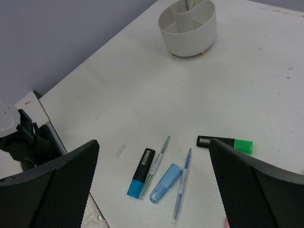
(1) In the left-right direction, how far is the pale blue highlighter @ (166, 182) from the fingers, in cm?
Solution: 2.2 cm right.
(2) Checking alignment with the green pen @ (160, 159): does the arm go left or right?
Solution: It's right for the green pen @ (160, 159).
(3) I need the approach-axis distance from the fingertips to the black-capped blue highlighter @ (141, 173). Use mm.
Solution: About 75 mm along the axis.
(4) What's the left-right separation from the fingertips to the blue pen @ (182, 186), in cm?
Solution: It comes to 5.4 cm right.
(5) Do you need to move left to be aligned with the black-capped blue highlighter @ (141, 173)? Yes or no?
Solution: Yes.
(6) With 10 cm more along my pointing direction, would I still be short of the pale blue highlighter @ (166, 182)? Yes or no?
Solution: No.
